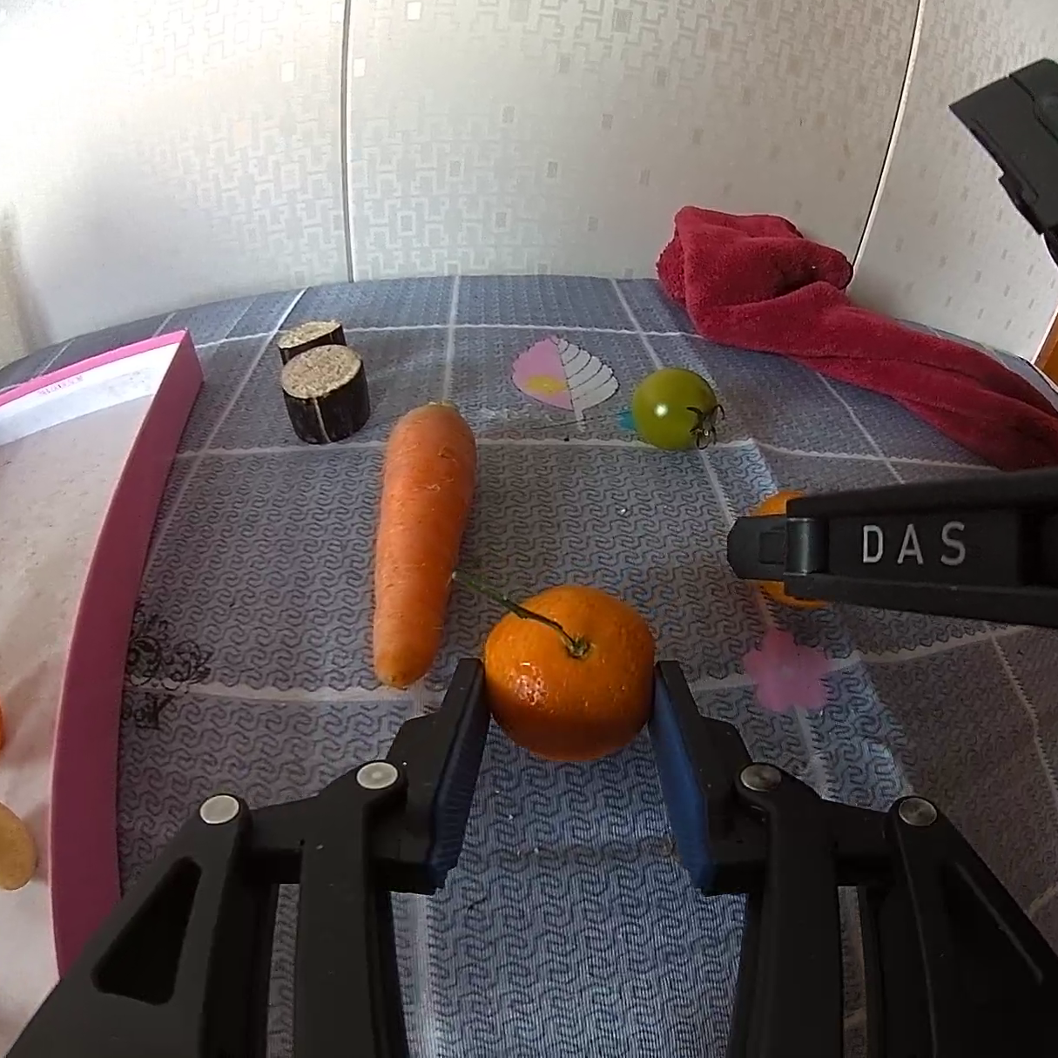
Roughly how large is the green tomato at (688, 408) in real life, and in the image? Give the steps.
Physical span: about 3.5 cm
Edges: (631, 408), (722, 408)
Span in pixels = 722 - 631 = 91 px
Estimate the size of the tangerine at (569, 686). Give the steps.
Physical span: about 3.9 cm
Edges: (569, 585), (569, 759)
Span in pixels = 759 - 585 = 174 px
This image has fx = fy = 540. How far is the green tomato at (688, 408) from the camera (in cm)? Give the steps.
Distance from the camera = focal length * physical span / span in pixels = 540 * 3.5 / 91 = 20.8 cm
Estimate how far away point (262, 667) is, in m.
0.129
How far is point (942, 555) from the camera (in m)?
0.056
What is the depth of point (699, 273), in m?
0.261
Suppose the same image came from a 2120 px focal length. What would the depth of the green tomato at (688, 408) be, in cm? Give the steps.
Distance from the camera = focal length * physical span / span in pixels = 2120 * 3.5 / 91 = 81.5 cm
